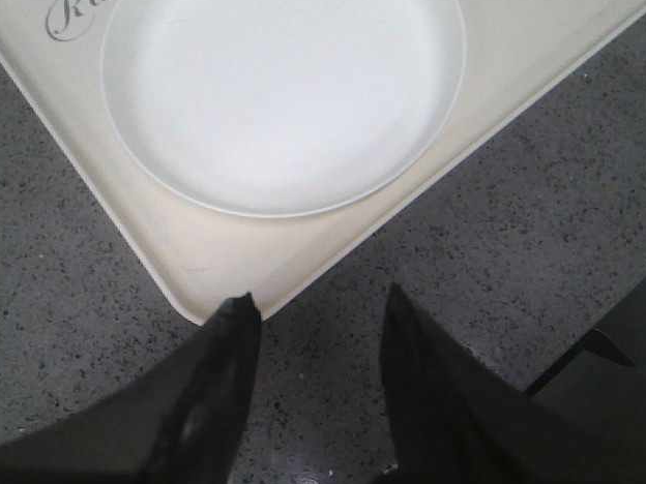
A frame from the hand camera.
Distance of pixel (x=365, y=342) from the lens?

23.3 centimetres

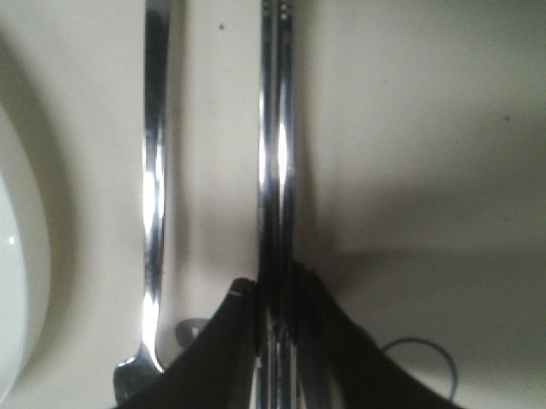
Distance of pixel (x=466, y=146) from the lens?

10.6 centimetres

